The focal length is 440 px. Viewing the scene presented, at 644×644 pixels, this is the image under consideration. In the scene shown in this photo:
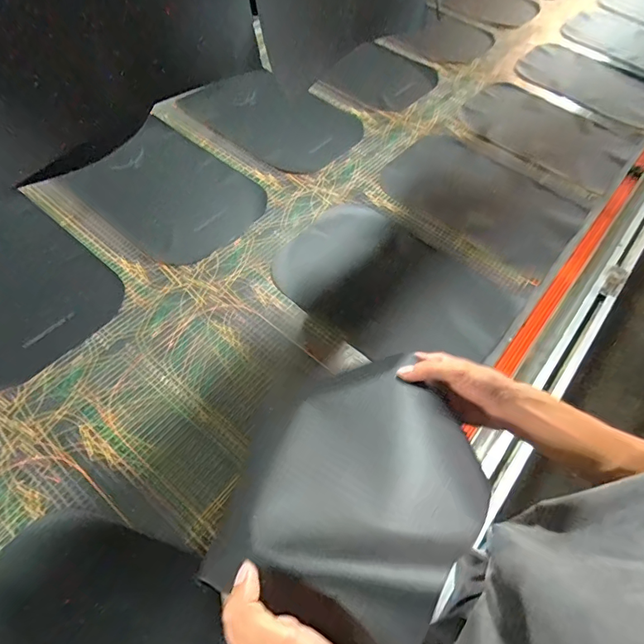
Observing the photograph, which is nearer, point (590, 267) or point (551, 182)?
point (590, 267)

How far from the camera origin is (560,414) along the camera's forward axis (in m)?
0.454

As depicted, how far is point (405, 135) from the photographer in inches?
48.15

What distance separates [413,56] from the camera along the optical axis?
146.5 centimetres

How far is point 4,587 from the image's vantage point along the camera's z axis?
0.581m

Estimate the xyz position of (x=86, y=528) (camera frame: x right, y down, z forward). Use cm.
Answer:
(-33.7, 29.6, 62.7)

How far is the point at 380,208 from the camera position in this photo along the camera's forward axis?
1.040 m

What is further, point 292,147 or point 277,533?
point 292,147

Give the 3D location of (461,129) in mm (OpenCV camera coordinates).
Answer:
(394, -544, 1233)

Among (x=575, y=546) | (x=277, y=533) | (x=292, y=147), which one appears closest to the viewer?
(x=277, y=533)

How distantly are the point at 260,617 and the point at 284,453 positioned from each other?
0.517 feet

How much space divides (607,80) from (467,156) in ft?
2.938

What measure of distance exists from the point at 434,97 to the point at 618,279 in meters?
0.750

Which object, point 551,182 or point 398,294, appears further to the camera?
point 551,182

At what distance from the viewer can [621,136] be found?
4.758 ft

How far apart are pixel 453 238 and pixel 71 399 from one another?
85.1 centimetres

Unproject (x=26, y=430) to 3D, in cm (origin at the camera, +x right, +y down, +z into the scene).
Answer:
(-47.8, 17.6, 70.7)

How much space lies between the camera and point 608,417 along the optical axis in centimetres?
211.4

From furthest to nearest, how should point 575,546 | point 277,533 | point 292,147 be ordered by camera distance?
1. point 292,147
2. point 575,546
3. point 277,533

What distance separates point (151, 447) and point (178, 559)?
17.5cm

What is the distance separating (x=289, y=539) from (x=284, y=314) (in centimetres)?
57.0

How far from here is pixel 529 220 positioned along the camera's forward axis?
1145mm

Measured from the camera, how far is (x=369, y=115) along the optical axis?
4.033ft
